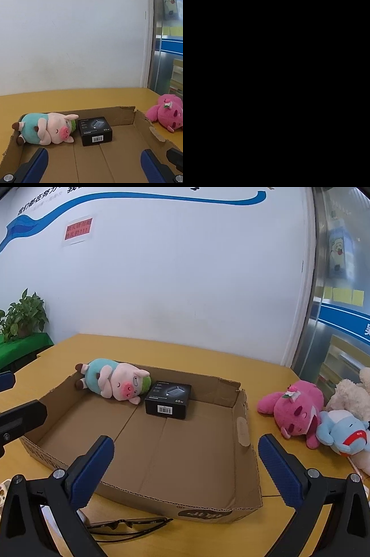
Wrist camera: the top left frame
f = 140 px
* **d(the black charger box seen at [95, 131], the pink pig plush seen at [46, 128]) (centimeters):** 15
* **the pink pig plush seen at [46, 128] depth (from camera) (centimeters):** 37
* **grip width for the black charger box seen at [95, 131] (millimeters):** 96
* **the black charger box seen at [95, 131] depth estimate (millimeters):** 415
